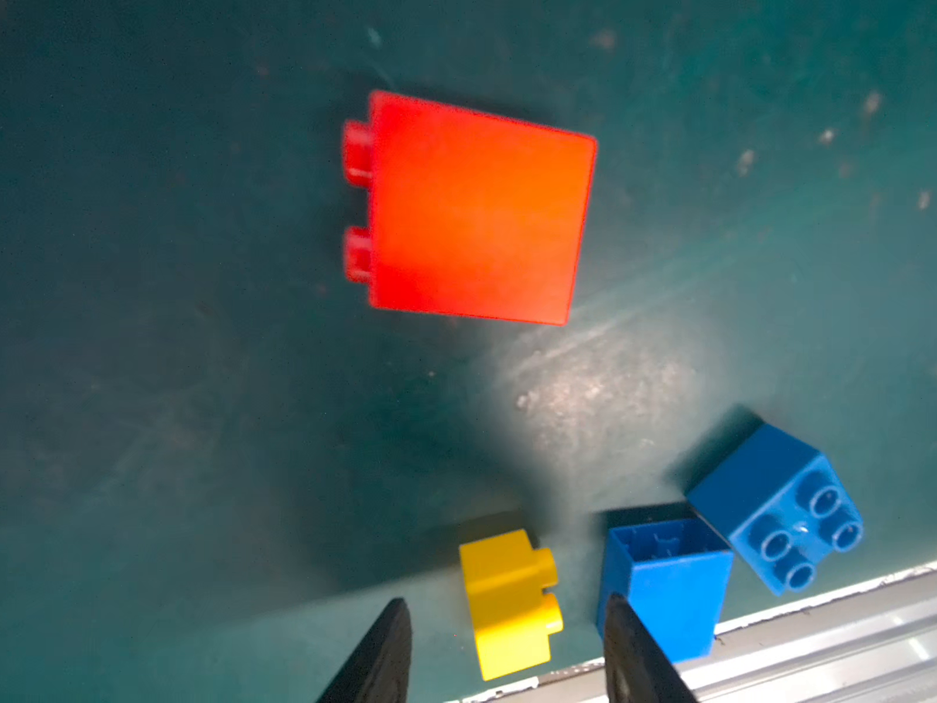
tool-frame move to the blue lego located at <772, 499>:
Right 7 centimeters, up 1 centimeter and forward 2 centimeters.
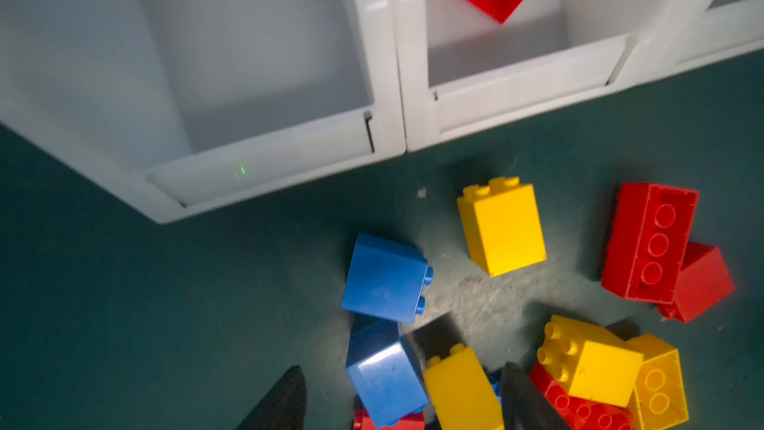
tool-frame move to the red lego located at <655, 210>:
Right 15 centimeters, up 1 centimeter and forward 9 centimeters.
